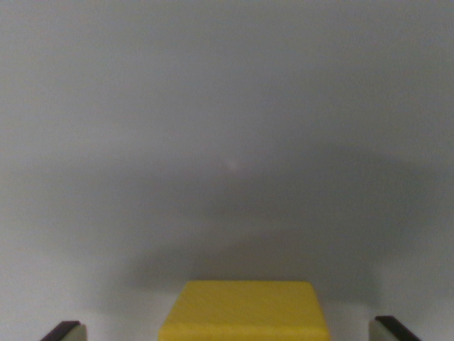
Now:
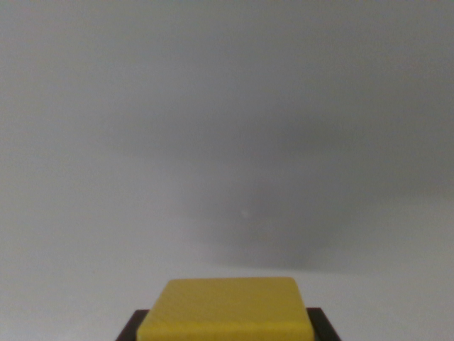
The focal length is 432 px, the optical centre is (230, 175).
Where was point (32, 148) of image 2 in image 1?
out of view
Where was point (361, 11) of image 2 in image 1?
out of view
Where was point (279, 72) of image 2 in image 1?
out of view
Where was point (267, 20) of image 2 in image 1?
out of view
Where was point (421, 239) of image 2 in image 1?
out of view
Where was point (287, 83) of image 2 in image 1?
out of view
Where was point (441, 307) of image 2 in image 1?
out of view
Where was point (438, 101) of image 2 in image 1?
out of view
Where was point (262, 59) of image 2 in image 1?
out of view
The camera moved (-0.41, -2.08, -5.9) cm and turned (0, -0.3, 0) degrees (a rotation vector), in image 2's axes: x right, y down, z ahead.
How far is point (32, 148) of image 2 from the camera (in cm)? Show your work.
In image 1: out of view, so can't triangulate
Depth by eye ≈ 21.3 cm
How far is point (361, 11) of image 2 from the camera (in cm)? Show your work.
In image 1: out of view, so can't triangulate
Depth by eye ≈ 20.2 cm
